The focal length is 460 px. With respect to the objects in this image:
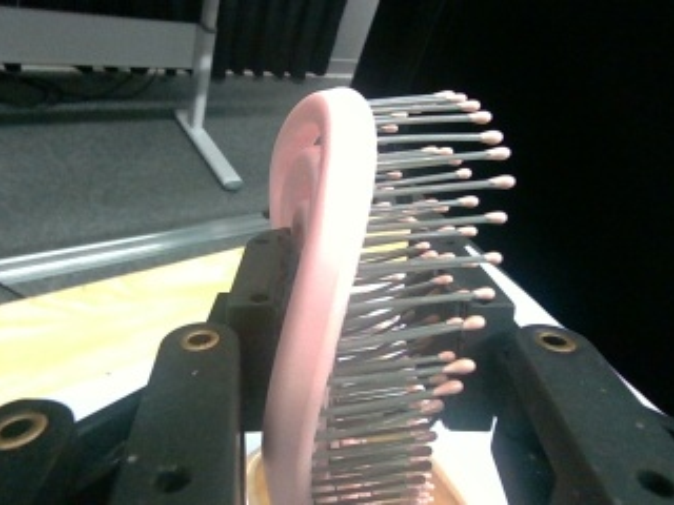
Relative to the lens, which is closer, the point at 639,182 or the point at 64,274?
the point at 639,182

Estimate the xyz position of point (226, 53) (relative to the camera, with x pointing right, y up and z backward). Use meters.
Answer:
(-0.501, 0.898, -2.029)

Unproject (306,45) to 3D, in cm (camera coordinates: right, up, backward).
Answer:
(-15.4, 102.3, -224.5)

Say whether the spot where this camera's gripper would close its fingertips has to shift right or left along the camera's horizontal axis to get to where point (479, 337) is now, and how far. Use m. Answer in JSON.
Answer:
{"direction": "right", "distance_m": 0.023}

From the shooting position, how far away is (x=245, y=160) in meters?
1.68

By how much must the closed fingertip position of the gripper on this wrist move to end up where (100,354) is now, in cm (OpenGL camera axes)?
(-17.0, -6.5, -19.8)

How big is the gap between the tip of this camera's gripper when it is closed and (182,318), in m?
0.28

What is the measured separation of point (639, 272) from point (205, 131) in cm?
148.0

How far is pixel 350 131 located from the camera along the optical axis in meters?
0.07

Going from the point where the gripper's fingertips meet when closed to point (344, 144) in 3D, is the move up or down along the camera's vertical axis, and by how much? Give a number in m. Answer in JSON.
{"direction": "up", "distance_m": 0.024}

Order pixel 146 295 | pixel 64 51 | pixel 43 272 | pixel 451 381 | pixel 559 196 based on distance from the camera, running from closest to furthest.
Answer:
pixel 451 381 → pixel 146 295 → pixel 559 196 → pixel 43 272 → pixel 64 51

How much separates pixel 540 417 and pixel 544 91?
101.1 centimetres

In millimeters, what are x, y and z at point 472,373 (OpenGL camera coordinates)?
(24, -21, -82)

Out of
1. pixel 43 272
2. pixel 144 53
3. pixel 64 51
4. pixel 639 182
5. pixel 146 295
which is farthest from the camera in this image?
pixel 144 53

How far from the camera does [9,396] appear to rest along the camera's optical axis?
271 mm

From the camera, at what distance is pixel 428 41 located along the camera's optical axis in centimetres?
115.4

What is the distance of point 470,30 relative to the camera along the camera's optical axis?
107.7cm

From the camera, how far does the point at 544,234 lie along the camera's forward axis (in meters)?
0.94

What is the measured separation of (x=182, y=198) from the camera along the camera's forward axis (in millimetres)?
1403

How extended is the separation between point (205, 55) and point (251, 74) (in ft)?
2.57

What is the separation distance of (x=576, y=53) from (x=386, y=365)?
98.6 cm

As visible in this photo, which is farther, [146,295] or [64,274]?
[64,274]

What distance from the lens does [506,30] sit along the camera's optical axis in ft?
3.26

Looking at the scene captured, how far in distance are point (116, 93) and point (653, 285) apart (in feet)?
5.99

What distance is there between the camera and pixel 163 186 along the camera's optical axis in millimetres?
1419

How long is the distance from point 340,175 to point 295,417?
0.116 ft

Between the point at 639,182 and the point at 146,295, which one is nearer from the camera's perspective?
the point at 146,295
